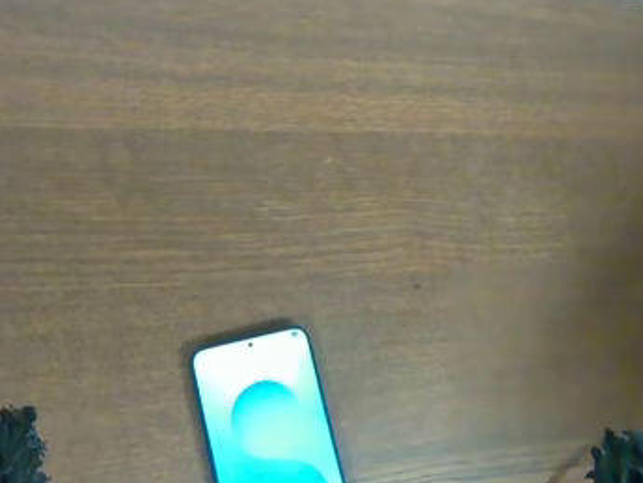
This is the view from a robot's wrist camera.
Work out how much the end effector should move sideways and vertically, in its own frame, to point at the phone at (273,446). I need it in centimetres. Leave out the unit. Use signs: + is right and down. (-3.3, 19.6)
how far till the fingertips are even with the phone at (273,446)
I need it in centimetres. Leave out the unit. 20.2
